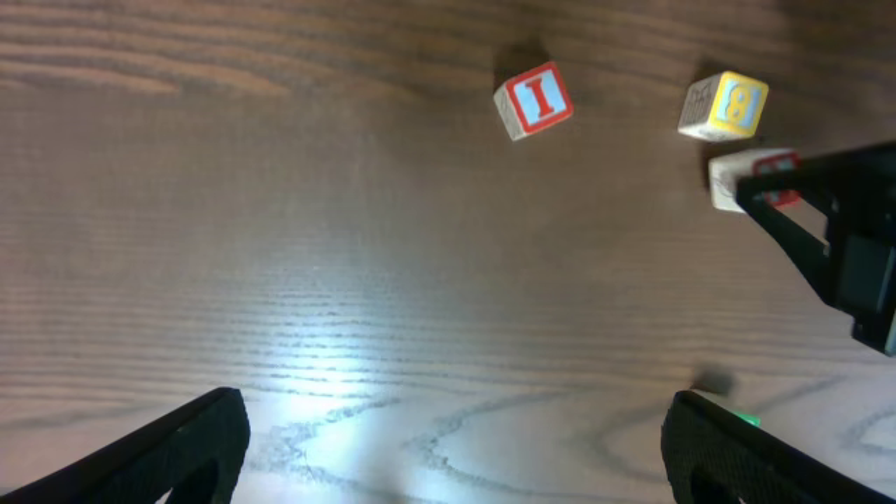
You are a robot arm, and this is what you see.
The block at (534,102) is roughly 1.5 inches across.
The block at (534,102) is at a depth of 9.4 inches.
